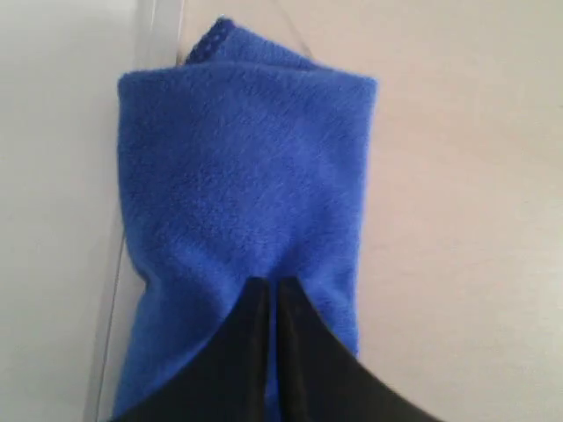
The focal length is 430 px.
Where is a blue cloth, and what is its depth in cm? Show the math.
Location: (243, 145)
Opposite edges: (123, 216), (361, 219)
Apparent span = √((361 - 123)² + (219 - 216)²) = 238 px
Actual span ≈ 7.9 cm
Distance = focal length · actual span / apparent span = 430 · 7.9 / 238 = 14.3 cm
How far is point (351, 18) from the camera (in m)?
0.19
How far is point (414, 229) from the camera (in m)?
0.19
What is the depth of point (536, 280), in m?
0.21
